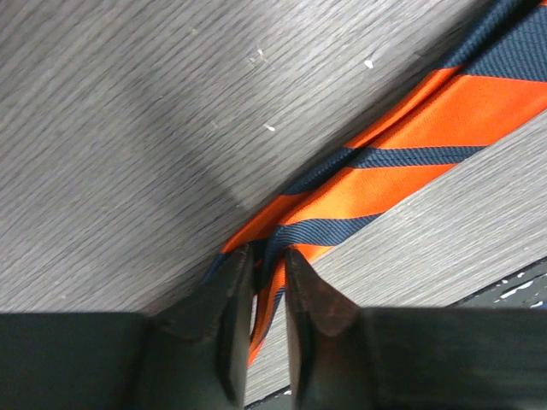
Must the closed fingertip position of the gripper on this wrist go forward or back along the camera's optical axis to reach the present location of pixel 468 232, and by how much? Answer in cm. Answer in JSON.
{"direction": "forward", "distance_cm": 2.7}

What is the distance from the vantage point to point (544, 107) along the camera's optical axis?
12.5 cm

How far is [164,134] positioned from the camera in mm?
110

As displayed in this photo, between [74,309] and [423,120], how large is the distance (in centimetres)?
15.3

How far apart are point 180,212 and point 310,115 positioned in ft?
0.183

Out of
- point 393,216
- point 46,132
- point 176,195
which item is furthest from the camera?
point 393,216

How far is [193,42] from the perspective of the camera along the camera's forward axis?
0.308 feet

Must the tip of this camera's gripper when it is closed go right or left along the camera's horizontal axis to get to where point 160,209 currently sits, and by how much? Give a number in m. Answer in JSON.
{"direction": "left", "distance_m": 0.037}

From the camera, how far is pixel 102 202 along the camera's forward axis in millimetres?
121

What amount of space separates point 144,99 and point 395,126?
0.077m

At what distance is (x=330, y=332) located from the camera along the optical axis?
63 millimetres

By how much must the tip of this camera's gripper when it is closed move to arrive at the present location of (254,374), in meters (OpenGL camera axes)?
(-0.010, -0.088, -0.082)

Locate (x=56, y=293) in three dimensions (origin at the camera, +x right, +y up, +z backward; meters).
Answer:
(-0.086, -0.035, -0.145)

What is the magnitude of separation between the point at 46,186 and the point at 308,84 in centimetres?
8.5

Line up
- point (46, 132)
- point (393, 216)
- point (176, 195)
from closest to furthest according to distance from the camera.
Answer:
point (46, 132), point (176, 195), point (393, 216)

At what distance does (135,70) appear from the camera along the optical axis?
0.096m

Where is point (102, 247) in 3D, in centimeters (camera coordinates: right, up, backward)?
(-6.2, -1.5, -13.4)

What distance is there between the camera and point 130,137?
0.354 ft

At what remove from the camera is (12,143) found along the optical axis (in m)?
0.102

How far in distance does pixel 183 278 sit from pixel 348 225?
0.071 meters

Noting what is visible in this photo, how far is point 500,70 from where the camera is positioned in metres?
0.111

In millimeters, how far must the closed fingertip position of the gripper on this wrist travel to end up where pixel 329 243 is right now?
26

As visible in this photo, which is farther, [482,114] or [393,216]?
[393,216]

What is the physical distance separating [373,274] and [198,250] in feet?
0.292

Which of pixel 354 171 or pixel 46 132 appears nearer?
pixel 46 132

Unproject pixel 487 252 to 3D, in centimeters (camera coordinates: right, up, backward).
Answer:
(11.2, -2.5, -19.2)
